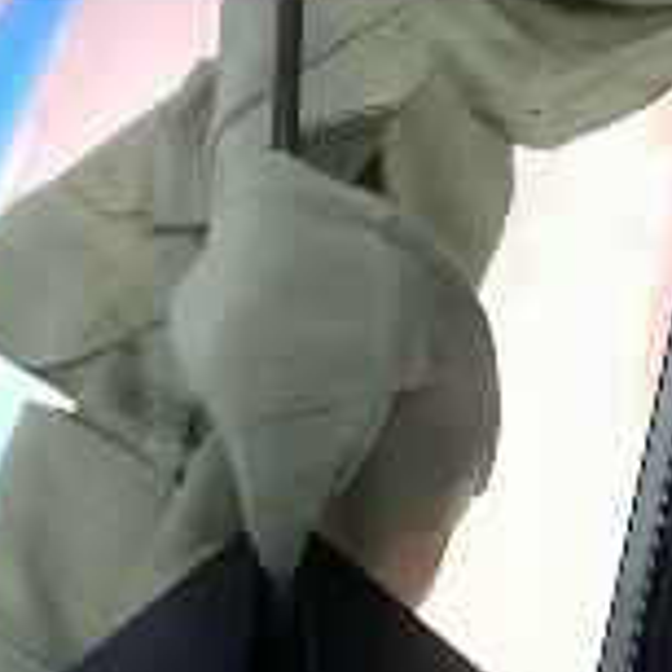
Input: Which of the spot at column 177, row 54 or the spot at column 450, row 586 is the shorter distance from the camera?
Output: The spot at column 450, row 586.
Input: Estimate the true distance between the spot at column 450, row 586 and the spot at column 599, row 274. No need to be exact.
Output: 18 cm.
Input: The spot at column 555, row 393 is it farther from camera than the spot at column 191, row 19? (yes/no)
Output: No.
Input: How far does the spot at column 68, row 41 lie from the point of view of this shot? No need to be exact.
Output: 58 cm.
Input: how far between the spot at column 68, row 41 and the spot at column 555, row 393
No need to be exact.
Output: 32 cm.
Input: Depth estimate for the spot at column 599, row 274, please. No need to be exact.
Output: 52 cm.
